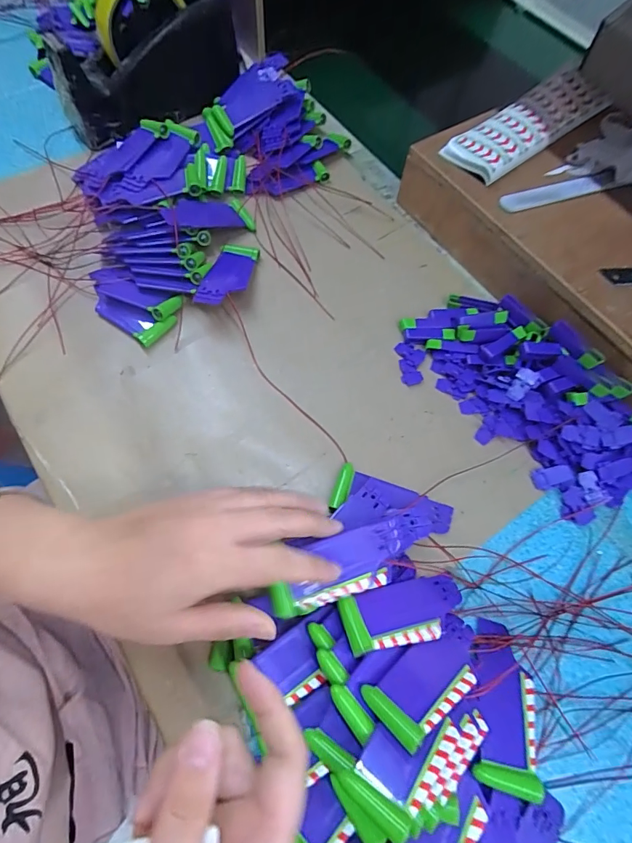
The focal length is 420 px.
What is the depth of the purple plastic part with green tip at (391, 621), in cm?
27.5
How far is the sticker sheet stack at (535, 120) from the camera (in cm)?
39.6
